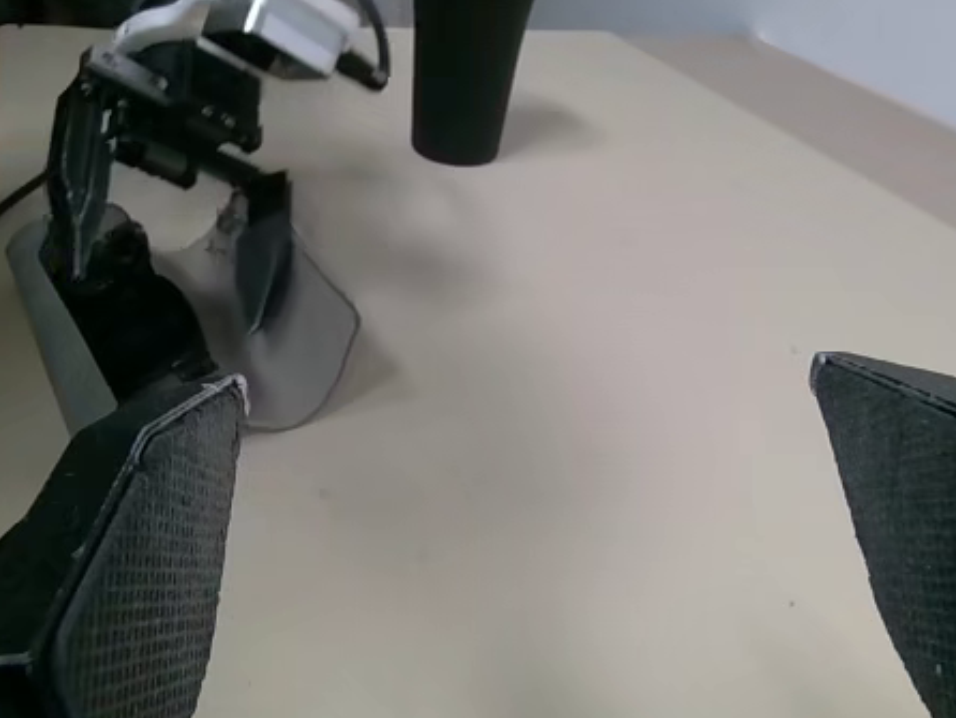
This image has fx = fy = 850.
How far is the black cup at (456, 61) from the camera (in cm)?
55.5
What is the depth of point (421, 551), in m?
0.289
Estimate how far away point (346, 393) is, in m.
0.353
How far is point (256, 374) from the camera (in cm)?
35.5
